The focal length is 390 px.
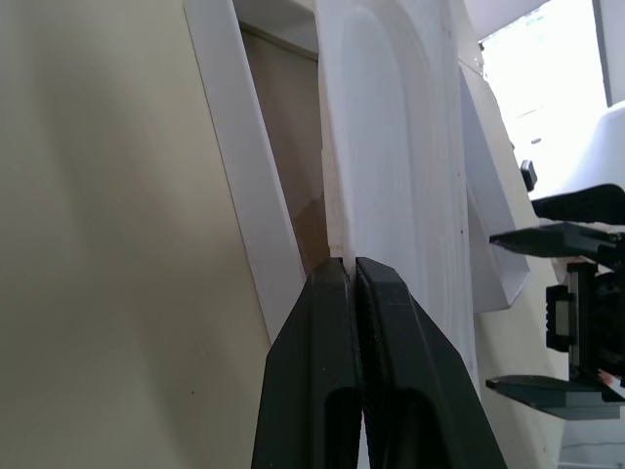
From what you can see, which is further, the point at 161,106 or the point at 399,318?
the point at 161,106

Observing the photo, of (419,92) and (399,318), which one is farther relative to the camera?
(419,92)

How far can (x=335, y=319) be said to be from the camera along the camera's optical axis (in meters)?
0.068

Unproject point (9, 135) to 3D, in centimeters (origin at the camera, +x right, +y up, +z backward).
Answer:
(-7.4, 2.5, -9.3)

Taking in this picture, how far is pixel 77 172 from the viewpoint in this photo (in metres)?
0.102

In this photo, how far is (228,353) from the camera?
12.1 centimetres

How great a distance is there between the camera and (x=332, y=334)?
65 millimetres

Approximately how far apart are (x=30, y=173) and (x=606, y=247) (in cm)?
25.1

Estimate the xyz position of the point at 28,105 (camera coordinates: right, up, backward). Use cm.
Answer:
(-7.3, 3.4, -9.8)

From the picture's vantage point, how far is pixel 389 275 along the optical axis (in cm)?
8.1

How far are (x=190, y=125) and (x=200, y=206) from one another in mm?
30

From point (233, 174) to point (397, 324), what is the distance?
95 millimetres

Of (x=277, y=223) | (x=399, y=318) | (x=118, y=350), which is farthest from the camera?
(x=277, y=223)

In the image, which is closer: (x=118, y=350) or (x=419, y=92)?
(x=118, y=350)

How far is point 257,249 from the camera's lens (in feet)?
0.451

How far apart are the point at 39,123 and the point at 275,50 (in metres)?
0.120

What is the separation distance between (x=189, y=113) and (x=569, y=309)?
0.748ft

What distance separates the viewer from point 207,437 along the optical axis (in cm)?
10.9

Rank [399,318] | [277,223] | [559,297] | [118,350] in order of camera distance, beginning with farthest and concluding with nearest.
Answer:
[559,297] > [277,223] > [118,350] > [399,318]

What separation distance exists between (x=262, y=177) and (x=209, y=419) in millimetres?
80

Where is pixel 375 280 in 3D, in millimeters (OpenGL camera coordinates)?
(12, -9, -77)

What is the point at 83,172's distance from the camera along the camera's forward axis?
104 millimetres

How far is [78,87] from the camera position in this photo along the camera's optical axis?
10.9 centimetres
